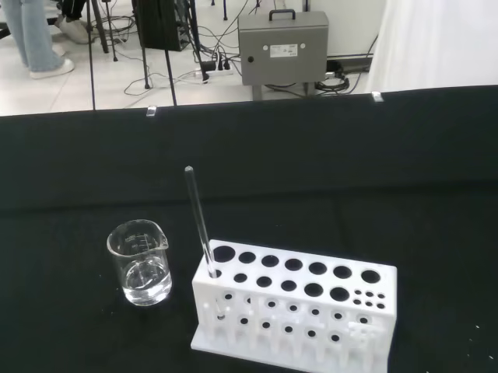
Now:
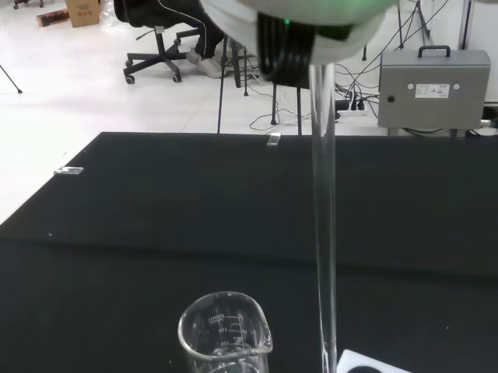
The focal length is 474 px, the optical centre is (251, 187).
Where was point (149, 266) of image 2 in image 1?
[69, 219]
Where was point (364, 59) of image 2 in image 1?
[225, 19]
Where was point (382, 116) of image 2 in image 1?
[245, 76]
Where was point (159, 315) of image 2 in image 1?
[86, 249]
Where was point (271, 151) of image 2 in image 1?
[150, 122]
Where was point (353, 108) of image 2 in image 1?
[220, 68]
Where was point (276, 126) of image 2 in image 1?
[150, 90]
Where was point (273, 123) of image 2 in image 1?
[147, 87]
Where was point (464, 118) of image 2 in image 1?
[311, 72]
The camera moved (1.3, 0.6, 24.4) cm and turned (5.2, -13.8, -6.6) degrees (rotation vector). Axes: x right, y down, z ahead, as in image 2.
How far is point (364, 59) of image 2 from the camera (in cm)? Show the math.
In image 1: (225, 19)
Lens distortion: small
Without the rotation = (225, 19) rotated by (-5.2, 13.8, 6.6) degrees = (356, 68)
Disparity in y = 68 - 59 = 9 px, too small to triangulate
Depth by eye ~ 329.1 cm
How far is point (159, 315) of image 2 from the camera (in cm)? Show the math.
In image 1: (86, 249)
Lens distortion: small
Without the rotation = (86, 249) rotated by (-5.2, 13.8, 6.6) degrees = (197, 277)
Disparity in x = 197 - 159 = 38 px
Pixels from centre = 197 - 251 = -54 px
Depth = (focal length * move right - pixels from centre * move ahead) / disparity = (474 * 1.3 - (-54) * 24.4) / 38 = (616.2 - (-1317.6)) / 38 = 1933.8 / 38 = 50.9 cm
